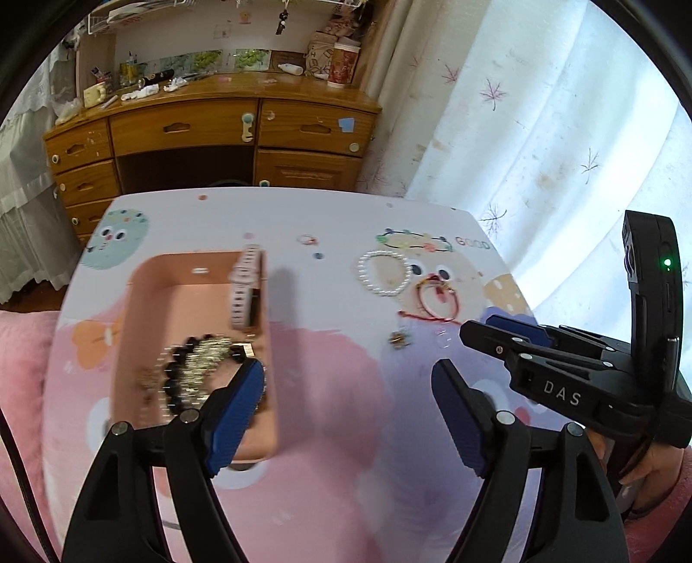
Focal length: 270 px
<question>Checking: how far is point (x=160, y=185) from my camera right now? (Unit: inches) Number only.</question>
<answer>26.9</answer>
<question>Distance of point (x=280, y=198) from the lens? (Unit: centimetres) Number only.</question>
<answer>36.3</answer>
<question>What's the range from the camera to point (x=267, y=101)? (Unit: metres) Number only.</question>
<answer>0.560</answer>
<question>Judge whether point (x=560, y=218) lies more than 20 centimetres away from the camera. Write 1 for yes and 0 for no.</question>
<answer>1</answer>
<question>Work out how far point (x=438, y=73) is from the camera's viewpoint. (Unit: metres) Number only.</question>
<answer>0.404</answer>
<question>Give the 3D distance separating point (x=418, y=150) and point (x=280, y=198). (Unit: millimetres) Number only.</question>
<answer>363</answer>
